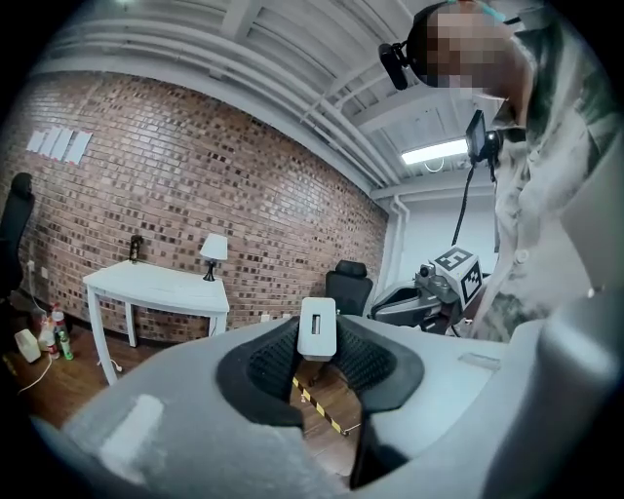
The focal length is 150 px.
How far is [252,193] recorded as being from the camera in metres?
1.225

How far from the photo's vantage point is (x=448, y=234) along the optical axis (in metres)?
1.785

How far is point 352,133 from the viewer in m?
1.310

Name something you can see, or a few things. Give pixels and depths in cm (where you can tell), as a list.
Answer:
- red brick wall (176, 167)
- small white-shaded lamp (213, 250): 92.0 cm
- small white rectangular charger (319, 330)

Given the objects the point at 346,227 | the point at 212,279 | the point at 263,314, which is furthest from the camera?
the point at 346,227

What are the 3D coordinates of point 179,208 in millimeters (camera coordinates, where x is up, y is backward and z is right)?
(307, -884, -1027)

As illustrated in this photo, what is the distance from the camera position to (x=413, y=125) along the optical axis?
50.42 inches

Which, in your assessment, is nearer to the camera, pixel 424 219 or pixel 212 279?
pixel 212 279

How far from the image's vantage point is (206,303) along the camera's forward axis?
2.072 feet

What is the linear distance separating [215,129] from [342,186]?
160.5 cm

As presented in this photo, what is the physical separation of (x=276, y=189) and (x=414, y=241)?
2.248 metres

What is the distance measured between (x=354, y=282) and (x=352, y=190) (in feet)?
4.344

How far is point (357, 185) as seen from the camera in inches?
82.17

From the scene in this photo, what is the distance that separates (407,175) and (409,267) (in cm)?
165.1

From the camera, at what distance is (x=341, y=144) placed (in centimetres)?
159.6

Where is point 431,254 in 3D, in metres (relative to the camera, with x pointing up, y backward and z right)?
(-0.112, -1.938, 1.854)

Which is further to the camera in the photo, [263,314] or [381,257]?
[381,257]

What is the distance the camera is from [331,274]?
157.7cm
